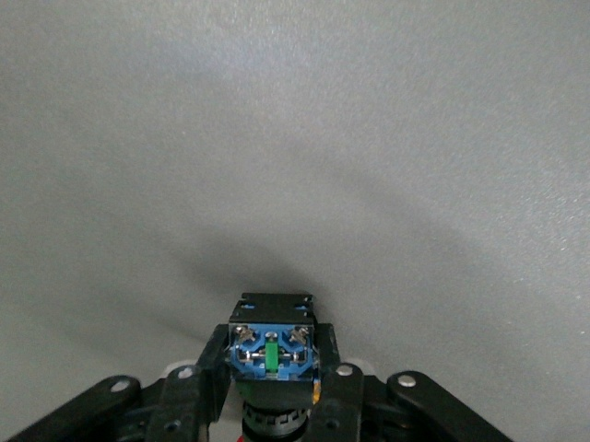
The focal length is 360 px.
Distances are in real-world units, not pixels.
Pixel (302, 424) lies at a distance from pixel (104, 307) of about 112 mm.
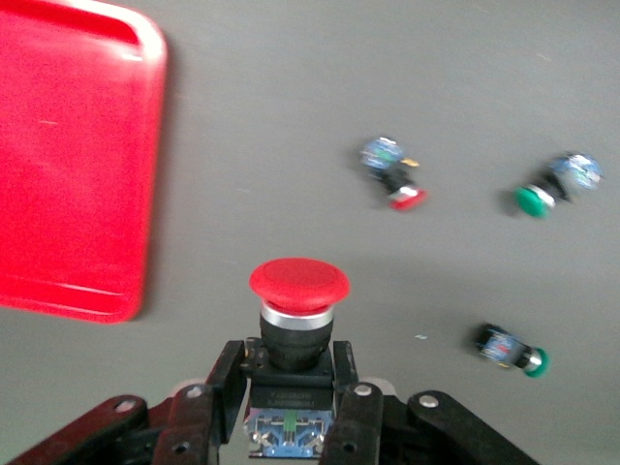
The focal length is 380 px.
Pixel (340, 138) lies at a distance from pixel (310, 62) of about 83 mm.
